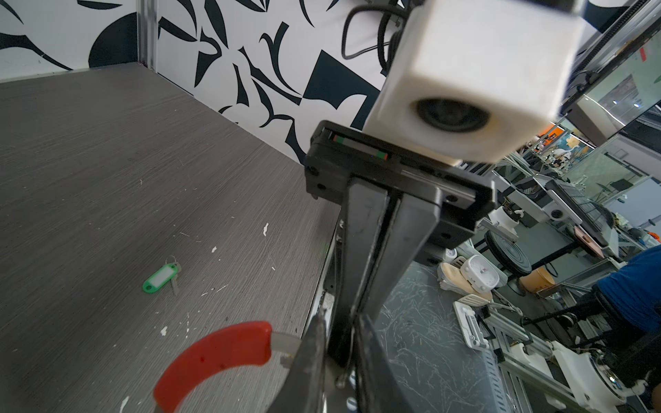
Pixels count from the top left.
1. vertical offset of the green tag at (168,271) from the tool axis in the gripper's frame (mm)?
Down 175 millimetres.
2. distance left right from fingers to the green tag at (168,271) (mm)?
Left 268 millimetres.
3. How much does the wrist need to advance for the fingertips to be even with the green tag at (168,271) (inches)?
8.7 inches.
